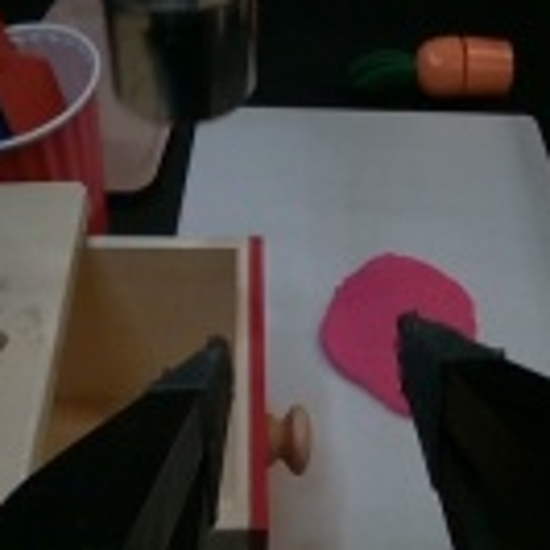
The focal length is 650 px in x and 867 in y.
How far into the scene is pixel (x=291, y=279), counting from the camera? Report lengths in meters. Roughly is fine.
0.40

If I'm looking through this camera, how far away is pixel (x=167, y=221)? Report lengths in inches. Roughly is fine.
17

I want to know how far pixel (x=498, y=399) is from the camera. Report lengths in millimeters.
100

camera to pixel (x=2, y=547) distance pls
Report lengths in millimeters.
76

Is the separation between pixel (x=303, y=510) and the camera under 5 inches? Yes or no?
no

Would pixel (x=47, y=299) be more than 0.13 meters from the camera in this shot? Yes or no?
yes

